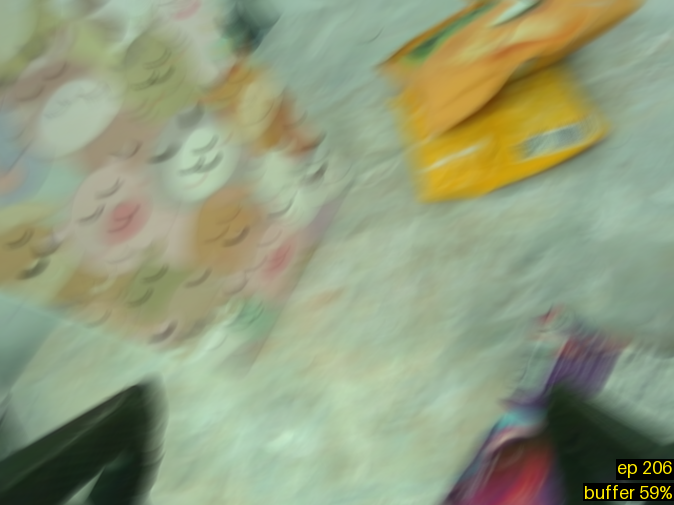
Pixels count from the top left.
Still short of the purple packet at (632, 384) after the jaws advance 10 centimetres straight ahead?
no
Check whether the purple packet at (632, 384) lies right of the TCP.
yes
